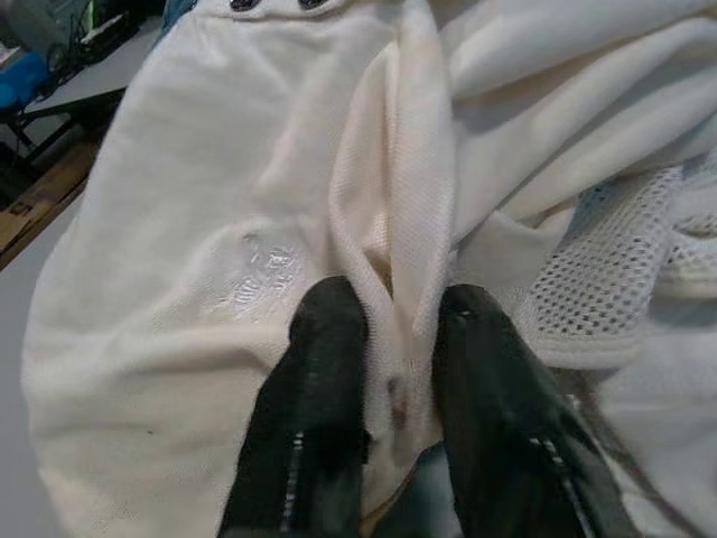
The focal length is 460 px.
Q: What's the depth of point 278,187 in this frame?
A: 11.8cm
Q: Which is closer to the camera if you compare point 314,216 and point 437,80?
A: Point 437,80
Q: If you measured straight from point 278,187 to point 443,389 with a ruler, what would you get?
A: 6.8cm
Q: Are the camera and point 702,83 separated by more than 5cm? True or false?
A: True
